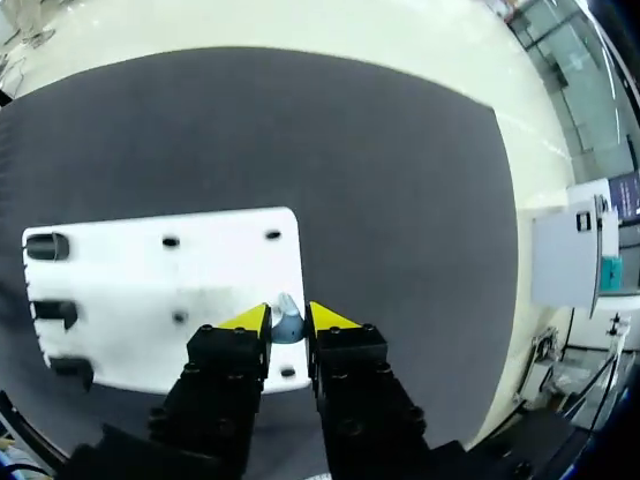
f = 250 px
Would you say the spot at pixel (416, 374) is behind the board at (150, 278), depth-wise, from the camera's view? Yep
what is distance of the spot at pixel (293, 77) to the camera
Give it in mm. Around 202 mm
What distance is the spot at pixel (149, 379) from the camera at in mm? Around 151 mm
Work out how far the spot at pixel (462, 190) is from the camera's viewpoint. Give it in mm. Around 264 mm
how far is the spot at pixel (293, 77) from the board at (150, 278) in real life
Give it in mm. Around 227 mm
What distance is the spot at pixel (160, 72) from the camera at in mm? Around 161 mm
How long would a straight line from the spot at pixel (330, 269) to the spot at pixel (416, 374) be in mm? Around 171 mm
